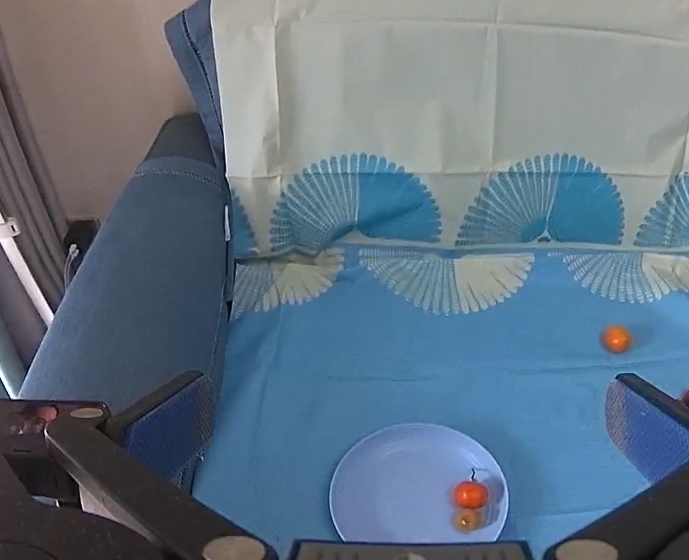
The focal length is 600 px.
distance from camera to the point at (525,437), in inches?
about 27.1 in
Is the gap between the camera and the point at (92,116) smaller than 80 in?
yes
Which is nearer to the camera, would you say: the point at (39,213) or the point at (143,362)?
the point at (143,362)
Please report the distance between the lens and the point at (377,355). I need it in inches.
about 31.6 in
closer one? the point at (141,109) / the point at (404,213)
the point at (404,213)
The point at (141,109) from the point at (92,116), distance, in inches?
about 4.3 in
